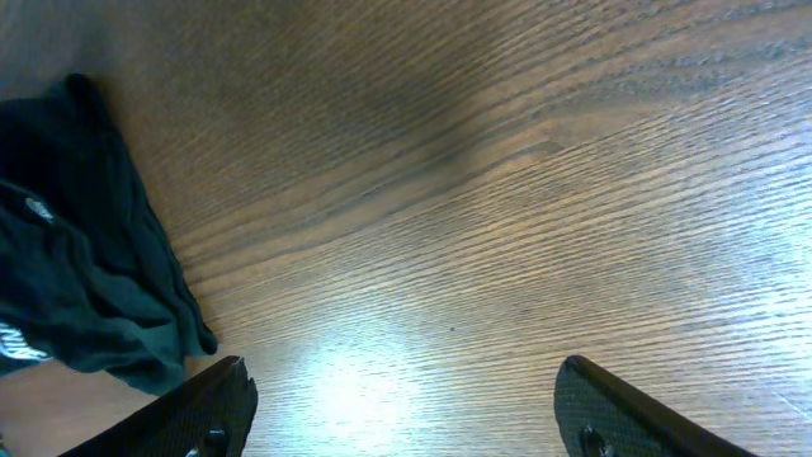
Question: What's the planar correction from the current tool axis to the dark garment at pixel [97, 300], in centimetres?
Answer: 19.6 to the left, 7.9 down

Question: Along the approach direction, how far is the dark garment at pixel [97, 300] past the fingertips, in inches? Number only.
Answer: 5.7

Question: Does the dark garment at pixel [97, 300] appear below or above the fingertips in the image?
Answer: above

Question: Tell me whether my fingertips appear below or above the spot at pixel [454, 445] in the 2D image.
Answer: above

